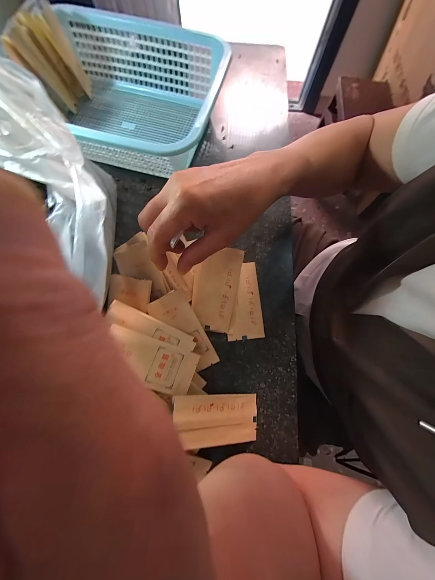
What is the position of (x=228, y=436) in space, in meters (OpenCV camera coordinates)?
(0.012, 0.171, 0.250)

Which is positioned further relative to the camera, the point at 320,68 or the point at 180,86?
the point at 320,68

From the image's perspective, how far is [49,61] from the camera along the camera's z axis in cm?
35.9

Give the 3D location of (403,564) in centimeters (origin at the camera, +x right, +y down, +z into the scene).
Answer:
(11.6, 17.1, 13.4)

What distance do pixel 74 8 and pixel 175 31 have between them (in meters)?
0.177

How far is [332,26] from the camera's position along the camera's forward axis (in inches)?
49.09

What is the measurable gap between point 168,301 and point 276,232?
0.205 m

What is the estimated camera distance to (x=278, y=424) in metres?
0.270

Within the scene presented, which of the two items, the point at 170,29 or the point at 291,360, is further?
the point at 170,29

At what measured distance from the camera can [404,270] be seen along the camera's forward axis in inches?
7.18

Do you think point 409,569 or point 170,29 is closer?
point 409,569

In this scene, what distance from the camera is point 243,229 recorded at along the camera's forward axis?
20.2 centimetres

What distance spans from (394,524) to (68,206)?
1.107ft

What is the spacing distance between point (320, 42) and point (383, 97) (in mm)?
532

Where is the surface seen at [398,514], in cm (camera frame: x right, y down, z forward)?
(13.0, 16.1, 15.5)

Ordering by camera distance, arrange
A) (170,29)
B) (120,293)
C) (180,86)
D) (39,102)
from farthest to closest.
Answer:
(180,86) → (170,29) → (120,293) → (39,102)

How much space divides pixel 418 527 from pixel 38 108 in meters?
0.423

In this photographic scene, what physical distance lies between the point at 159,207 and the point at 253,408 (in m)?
0.257

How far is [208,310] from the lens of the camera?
0.292 m

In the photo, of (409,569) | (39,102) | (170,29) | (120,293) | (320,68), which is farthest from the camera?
(320,68)

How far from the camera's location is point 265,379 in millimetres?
286

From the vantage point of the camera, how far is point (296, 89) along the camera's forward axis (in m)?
1.601

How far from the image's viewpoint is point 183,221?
0.591ft
